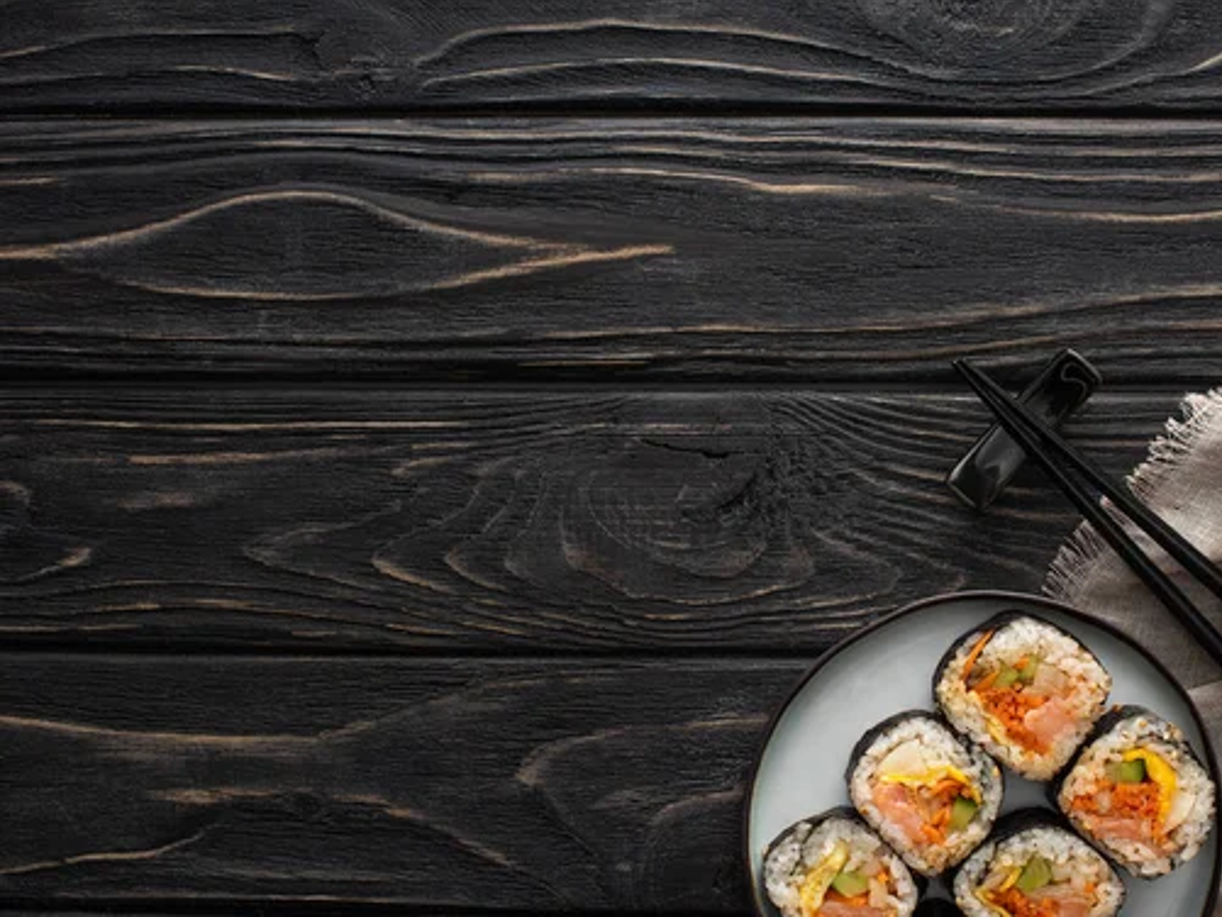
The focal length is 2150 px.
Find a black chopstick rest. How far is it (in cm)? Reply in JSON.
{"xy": [1003, 447], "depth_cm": 69.9}
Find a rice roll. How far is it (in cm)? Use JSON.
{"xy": [1140, 793], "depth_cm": 66.7}
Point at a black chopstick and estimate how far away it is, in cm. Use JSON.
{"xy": [1201, 625], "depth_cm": 67.5}
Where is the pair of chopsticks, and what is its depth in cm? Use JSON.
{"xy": [1211, 640], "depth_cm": 67.5}
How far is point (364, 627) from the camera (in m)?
0.717
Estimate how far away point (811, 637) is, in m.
0.708
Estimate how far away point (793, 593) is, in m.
0.709
